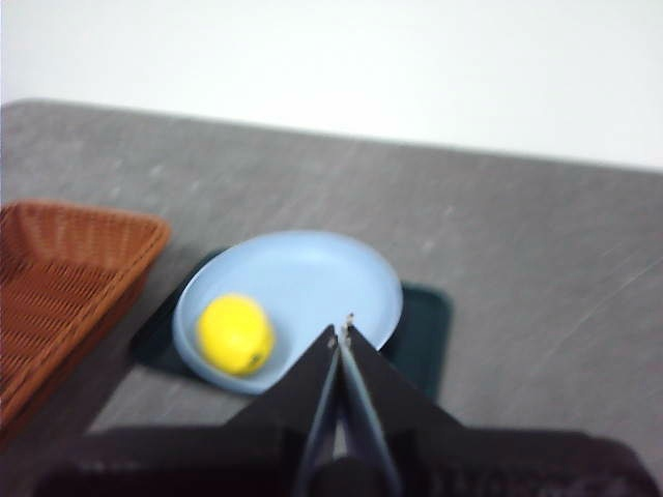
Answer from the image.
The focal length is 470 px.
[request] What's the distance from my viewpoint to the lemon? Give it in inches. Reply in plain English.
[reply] Its depth is about 13.9 inches.
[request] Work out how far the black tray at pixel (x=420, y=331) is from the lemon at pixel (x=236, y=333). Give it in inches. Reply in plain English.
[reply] 6.5 inches
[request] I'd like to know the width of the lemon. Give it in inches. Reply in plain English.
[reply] My estimate is 2.6 inches.
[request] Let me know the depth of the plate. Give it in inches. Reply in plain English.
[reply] Its depth is about 18.4 inches.
